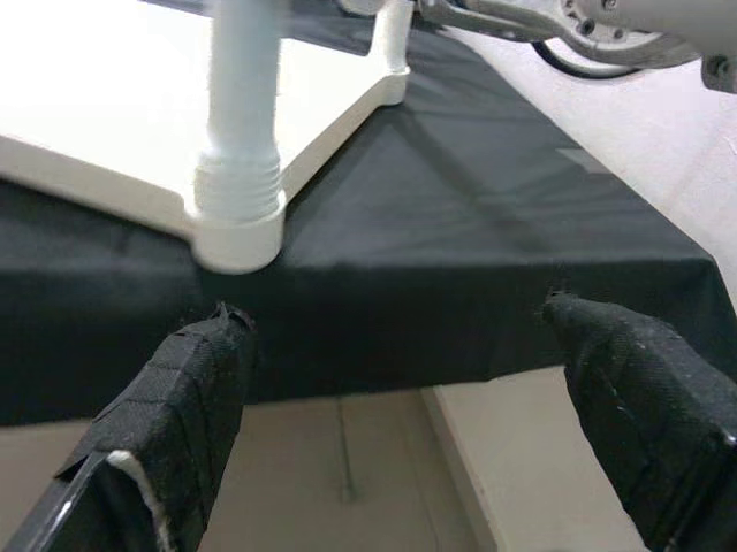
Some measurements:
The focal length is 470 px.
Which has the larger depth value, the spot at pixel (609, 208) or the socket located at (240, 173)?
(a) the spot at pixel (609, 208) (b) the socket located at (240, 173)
(a) the spot at pixel (609, 208)
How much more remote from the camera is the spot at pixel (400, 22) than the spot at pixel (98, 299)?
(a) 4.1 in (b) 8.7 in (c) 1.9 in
(b) 8.7 in
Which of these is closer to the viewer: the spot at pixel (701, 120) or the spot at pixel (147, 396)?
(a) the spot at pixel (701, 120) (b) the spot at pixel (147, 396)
(b) the spot at pixel (147, 396)
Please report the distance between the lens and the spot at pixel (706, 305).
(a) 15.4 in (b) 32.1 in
(a) 15.4 in
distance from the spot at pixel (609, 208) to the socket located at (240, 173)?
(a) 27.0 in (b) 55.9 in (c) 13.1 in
(c) 13.1 in
